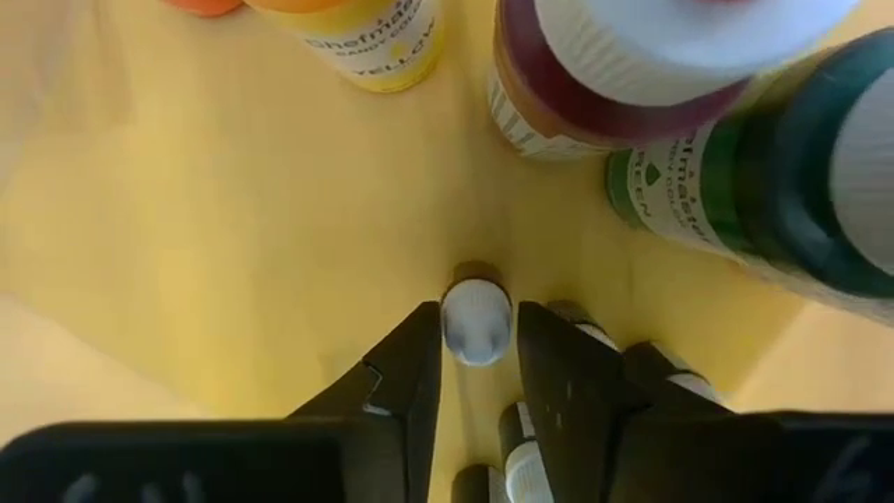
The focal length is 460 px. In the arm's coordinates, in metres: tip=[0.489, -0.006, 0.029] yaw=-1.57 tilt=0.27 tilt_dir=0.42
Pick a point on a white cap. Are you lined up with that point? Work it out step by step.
White cap: at (477, 306)
Where the gripper would land: (488, 329)
Offset right in the image ≈ -0.003 m
Offset up in the image ≈ 0.007 m
Image right, in the arm's axes = (cos(yaw), sin(yaw)) = (cos(-1.57), sin(-1.57)) = (0.001, -1.000)
Image up, in the arm's axes = (-sin(yaw), cos(yaw)) = (1.000, 0.001)
Move = offset right × image right + offset up × image up = -0.003 × (0.001, -1.000) + 0.007 × (1.000, 0.001) = (0.007, 0.003) m
Goal = tip + move = (0.489, -0.006) + (0.007, 0.003) = (0.496, -0.003) m
Length of the move = √(0.007² + 0.003²) = 0.008 m
Lined up (within 0.02 m)? 0.008 < 0.02, so yes
